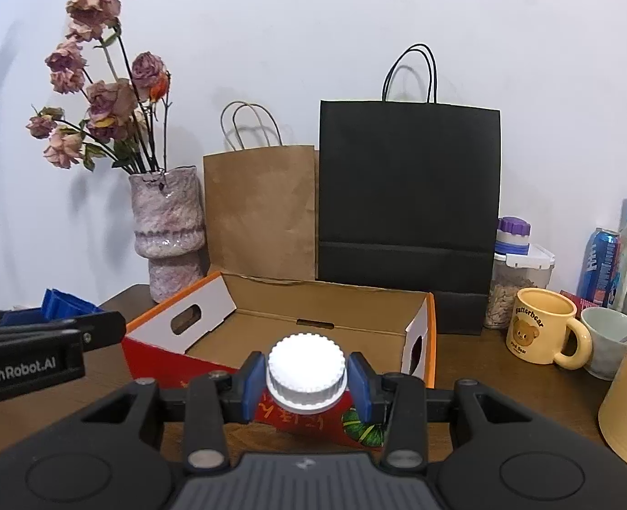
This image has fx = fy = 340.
From where the picture was taken, pixel 297,388 is about one hundred twenty-nine millimetres away.
From where the picture was taken, pixel 477,45 is about four hundred fifty millimetres away.
From where the picture was taken, pixel 506,152 is about four hundred ninety-six millimetres away.
From where the picture was taken, pixel 219,347 is about four hundred forty-six millimetres away.
From where the picture was taken, pixel 98,426 is about fifty-six millimetres away.
From where the picture was taken, pixel 267,433 is about two hundred ninety-one millimetres away.
The distance between the lens and pixel 470,306 is four hundred fifty-eight millimetres.
Straight-line distance, pixel 219,347 to pixel 98,426: four hundred nine millimetres.
